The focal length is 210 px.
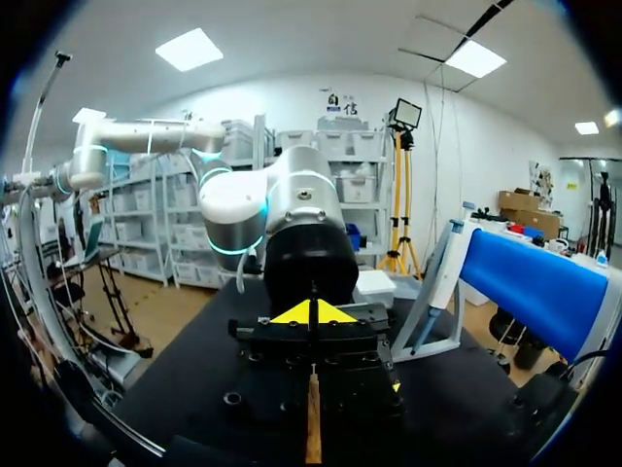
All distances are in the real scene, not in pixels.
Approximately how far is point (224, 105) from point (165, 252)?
6.784 ft

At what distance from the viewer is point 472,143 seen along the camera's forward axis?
2.086m

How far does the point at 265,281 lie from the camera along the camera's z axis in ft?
0.445

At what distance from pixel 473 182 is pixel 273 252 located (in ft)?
10.161

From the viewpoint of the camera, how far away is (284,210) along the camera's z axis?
219 mm

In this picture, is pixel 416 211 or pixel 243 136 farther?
pixel 416 211

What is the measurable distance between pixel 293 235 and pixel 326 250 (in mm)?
25

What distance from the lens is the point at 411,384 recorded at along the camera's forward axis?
0.245m

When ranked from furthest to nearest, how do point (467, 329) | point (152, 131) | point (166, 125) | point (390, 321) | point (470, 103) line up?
point (470, 103)
point (467, 329)
point (166, 125)
point (152, 131)
point (390, 321)

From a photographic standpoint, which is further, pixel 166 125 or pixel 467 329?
pixel 467 329

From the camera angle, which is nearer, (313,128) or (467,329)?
(467,329)

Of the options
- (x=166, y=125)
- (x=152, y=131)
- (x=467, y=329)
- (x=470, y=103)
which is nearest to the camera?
(x=152, y=131)

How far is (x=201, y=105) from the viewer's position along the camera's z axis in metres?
2.151

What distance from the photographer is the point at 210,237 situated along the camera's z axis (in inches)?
11.64

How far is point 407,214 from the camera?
189.3 centimetres

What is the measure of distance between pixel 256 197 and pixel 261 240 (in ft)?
0.265

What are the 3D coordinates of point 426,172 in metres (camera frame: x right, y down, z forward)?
(1.356, -0.668, 2.186)

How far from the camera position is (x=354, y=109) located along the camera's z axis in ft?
6.942

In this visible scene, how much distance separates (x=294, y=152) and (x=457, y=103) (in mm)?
3130

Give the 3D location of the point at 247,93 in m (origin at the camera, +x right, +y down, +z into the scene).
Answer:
(-0.868, -1.704, 2.117)

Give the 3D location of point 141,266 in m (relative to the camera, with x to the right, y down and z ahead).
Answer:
(-2.444, 0.545, 2.073)

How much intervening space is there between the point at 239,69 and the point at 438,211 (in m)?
3.063

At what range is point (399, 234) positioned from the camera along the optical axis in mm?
2185
